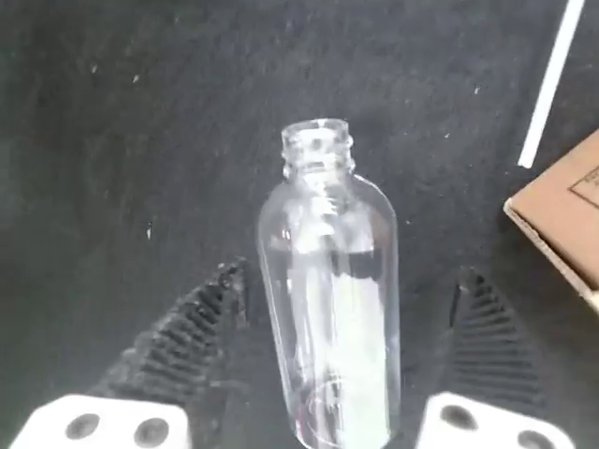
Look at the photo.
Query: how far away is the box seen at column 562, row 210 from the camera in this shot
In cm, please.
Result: 11.8cm
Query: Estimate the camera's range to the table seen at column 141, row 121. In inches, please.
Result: 5.4in
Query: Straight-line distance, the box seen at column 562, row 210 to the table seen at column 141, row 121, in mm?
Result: 128mm
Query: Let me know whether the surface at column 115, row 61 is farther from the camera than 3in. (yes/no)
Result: yes
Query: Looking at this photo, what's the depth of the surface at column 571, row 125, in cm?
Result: 13.1cm
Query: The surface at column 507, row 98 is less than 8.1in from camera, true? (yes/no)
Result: yes
